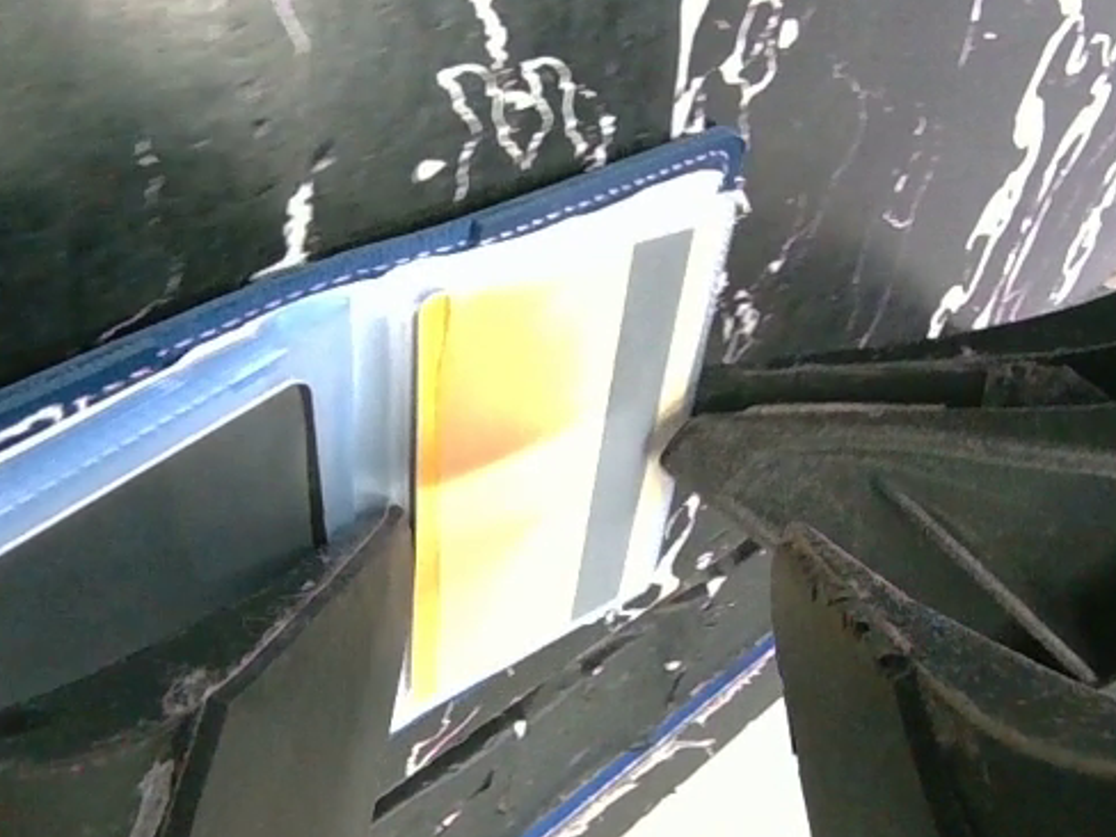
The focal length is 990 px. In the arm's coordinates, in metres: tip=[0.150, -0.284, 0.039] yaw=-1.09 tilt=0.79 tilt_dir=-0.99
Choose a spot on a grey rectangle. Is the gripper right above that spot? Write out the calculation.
Grey rectangle: pixel (659, 264)
Spot straight below the gripper: (507, 467)
Gap right in the picture: about 0.033 m
Gap up in the picture: about 0.023 m
Picture right, in the arm's axes = (cos(yaw), sin(yaw)) = (cos(-1.09), sin(-1.09)) = (0.462, -0.887)
Picture up, in the arm's axes = (-sin(yaw), cos(yaw)) = (0.887, 0.462)
Move = gap right * picture right + gap up * picture up = 0.033 * (0.462, -0.887) + 0.023 * (0.887, 0.462) = (0.036, -0.019) m
Goal = tip + move = (0.150, -0.284) + (0.036, -0.019) = (0.186, -0.303) m
Distance to move = sqrt(0.036^2 + (-0.019)^2) = 0.041 m
Lined up (within 0.02 m)? 0.041 >= 0.02, so no
